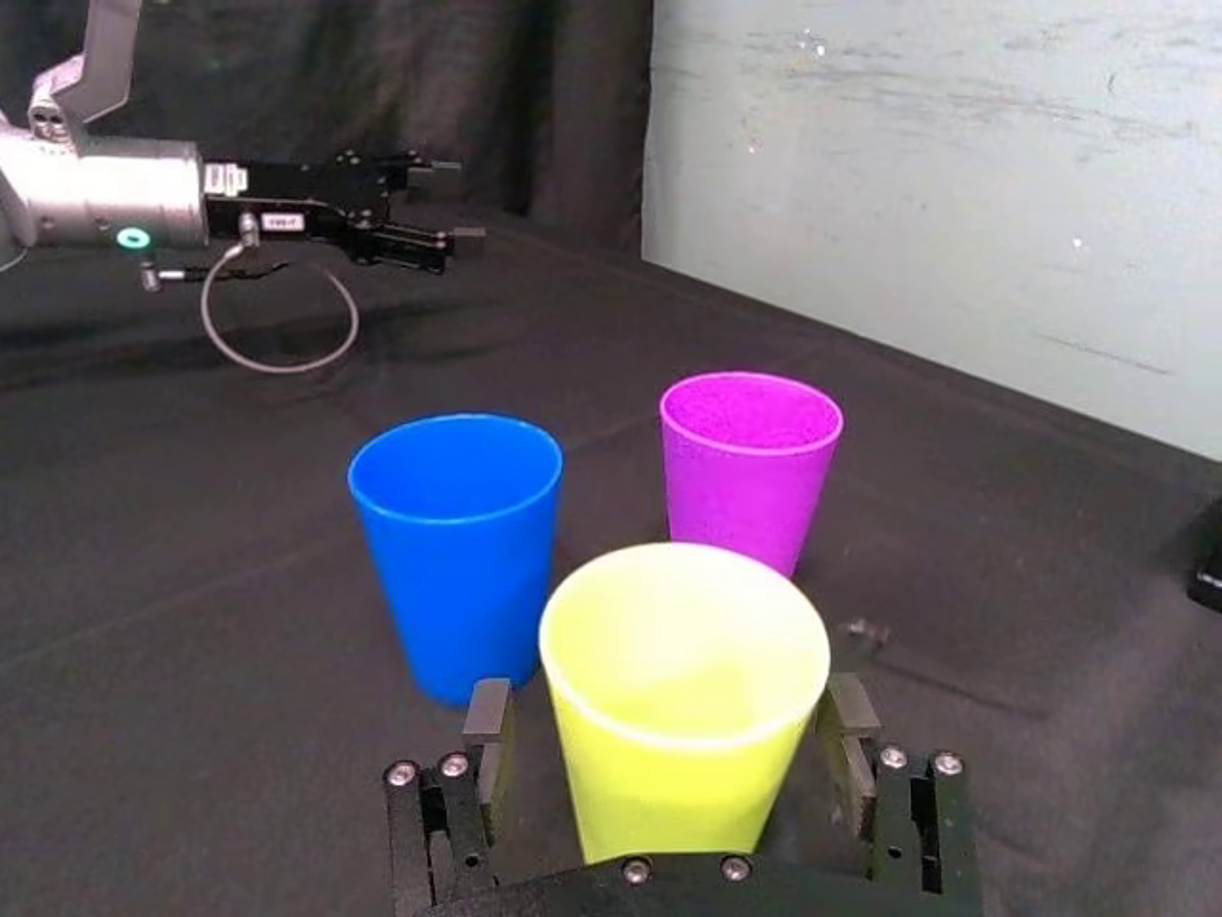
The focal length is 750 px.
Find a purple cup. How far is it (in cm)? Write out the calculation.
Location: (749, 505)
Edges: (663, 437), (821, 487)
Apparent size = √((821 - 663)² + (487 - 437)²) = 166 px
True size ≈ 5.6 cm
Depth = focal length × true size / apparent size = 750 × 5.6 / 166 = 25.3 cm
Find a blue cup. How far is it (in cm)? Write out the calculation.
Location: (455, 491)
Edges: (438, 417), (525, 680)
Apparent size = √((525 - 438)² + (680 - 417)²) = 277 px
True size ≈ 9.3 cm
Depth = focal length × true size / apparent size = 750 × 9.3 / 277 = 25.2 cm
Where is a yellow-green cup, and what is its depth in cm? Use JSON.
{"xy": [684, 654], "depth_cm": 19.8}
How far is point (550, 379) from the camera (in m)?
0.483
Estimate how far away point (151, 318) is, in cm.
55.4
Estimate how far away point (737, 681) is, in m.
0.194
